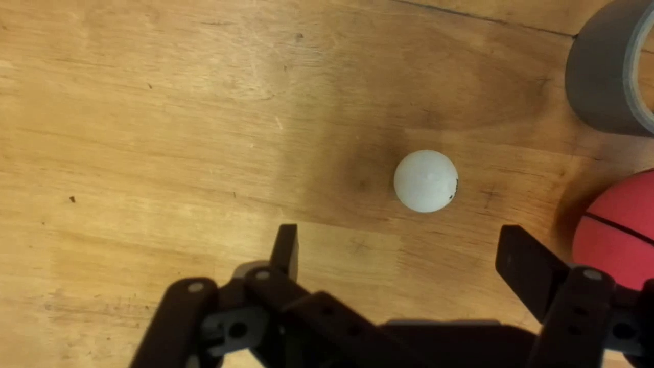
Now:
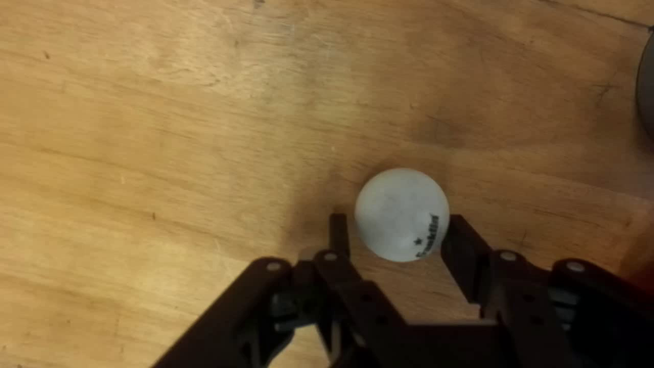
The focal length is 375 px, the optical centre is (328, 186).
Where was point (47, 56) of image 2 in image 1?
[150, 87]
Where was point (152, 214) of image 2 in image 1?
[233, 193]
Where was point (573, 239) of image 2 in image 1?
[526, 187]
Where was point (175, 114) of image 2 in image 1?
[244, 121]
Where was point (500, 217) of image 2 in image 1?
[476, 176]
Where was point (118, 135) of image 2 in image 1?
[205, 139]
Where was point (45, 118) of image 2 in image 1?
[152, 131]
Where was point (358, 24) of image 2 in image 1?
[370, 48]
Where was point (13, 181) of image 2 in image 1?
[132, 177]
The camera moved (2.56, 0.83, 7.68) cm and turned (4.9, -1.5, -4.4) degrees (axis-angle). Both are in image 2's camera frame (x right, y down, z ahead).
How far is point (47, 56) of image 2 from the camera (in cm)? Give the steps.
Same point in image 1: (150, 87)
Lens distortion: small
With the camera's turn undone = (150, 87) rotated by (-4.9, 1.5, 4.4) degrees = (172, 109)
Disparity in x = 172 − 47 = 125 px
Pixels from centre = 172 − 328 = -156 px
Depth = (focal length × move right − pixels from centre × move ahead) ÷ disparity = (375 × 2.56 − (-156) × 7.68) ÷ 125 = (960 − (-1198.08)) ÷ 125 = 2158.08 ÷ 125 = 17.3 cm
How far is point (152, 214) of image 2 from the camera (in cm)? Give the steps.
Same point in image 1: (233, 193)
Lens distortion: small
With the camera's turn undone = (233, 193) rotated by (-4.9, 1.5, 4.4) degrees = (241, 218)
Disparity in x = 241 − 152 = 89 px
Pixels from centre = 241 − 328 = -87 px
Depth = (focal length × move right − pixels from centre × move ahead) ÷ disparity = (375 × 2.56 − (-87) × 7.68) ÷ 89 = (960 − (-668.16)) ÷ 89 = 1628.16 ÷ 89 = 18.3 cm
